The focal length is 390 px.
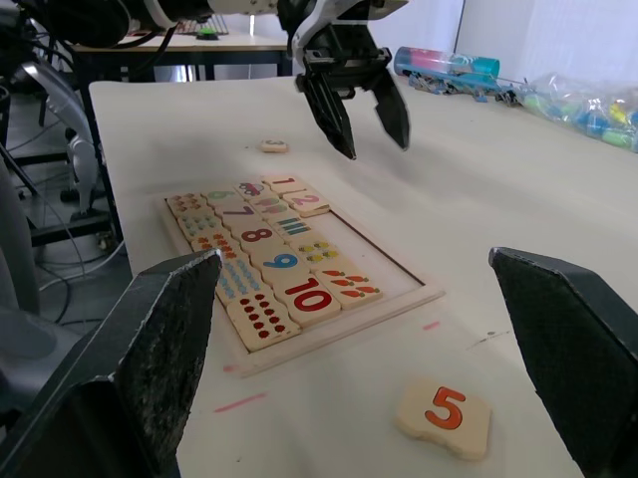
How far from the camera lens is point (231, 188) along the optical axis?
33.7 cm

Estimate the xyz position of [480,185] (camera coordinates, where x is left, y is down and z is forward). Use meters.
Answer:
(-0.160, -0.051, 0.379)

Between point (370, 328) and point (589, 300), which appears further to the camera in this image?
point (370, 328)

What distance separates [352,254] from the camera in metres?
0.266

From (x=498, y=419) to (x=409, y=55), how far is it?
0.884 meters

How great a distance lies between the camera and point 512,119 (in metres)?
0.618

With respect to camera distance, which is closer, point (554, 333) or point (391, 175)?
point (554, 333)

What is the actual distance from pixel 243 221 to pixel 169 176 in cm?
12.6

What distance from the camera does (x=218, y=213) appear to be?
297mm

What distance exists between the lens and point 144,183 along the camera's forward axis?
35.3 centimetres

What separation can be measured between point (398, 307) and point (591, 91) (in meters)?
0.578

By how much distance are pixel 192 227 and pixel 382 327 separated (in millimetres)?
153

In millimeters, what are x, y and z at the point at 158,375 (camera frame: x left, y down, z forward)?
(27, 23, 65)

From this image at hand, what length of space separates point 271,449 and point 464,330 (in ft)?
0.391

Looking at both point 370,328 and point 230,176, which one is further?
point 230,176

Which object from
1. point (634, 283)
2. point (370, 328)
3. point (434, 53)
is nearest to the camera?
point (370, 328)

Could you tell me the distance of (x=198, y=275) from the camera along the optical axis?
8.7 cm

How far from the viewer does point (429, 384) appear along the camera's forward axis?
0.176 meters

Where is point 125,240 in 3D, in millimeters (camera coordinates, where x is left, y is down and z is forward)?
(137, 2, 273)

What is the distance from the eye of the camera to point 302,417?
163 millimetres

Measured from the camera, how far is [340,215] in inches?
12.35

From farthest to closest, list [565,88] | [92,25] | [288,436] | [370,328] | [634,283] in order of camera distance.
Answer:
[565,88], [92,25], [634,283], [370,328], [288,436]

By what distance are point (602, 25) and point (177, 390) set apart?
97.3 cm
